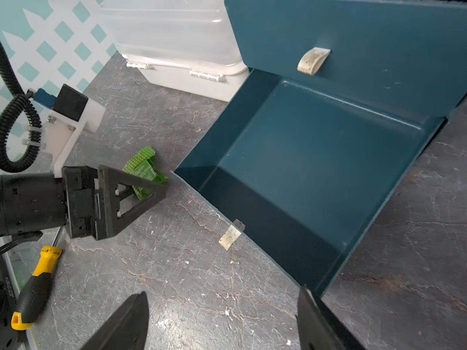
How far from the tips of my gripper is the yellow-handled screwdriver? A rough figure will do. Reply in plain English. My estimate: 14 in.
